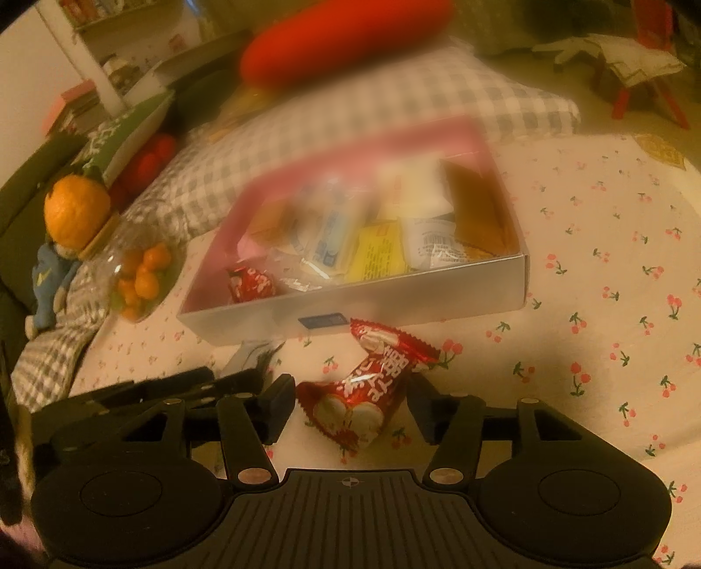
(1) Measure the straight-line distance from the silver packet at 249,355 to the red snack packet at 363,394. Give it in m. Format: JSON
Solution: {"result_m": 0.125}
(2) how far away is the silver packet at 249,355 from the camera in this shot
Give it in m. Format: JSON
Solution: {"result_m": 0.230}
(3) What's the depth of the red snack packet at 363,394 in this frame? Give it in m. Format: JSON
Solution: {"result_m": 0.134}
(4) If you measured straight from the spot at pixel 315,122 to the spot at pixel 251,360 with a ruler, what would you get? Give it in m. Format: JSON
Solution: {"result_m": 0.282}
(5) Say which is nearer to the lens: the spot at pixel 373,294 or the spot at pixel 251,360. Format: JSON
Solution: {"result": "spot at pixel 373,294"}
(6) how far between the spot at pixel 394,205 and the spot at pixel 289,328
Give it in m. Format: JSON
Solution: {"result_m": 0.119}
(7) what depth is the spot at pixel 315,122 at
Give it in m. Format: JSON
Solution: {"result_m": 0.344}
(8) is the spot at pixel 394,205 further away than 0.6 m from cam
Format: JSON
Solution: {"result": false}
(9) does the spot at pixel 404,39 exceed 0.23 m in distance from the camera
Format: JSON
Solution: {"result": true}
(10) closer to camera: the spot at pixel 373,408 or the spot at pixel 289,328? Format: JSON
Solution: {"result": "spot at pixel 373,408"}
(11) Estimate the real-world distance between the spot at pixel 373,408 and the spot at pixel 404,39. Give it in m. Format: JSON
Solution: {"result_m": 0.481}
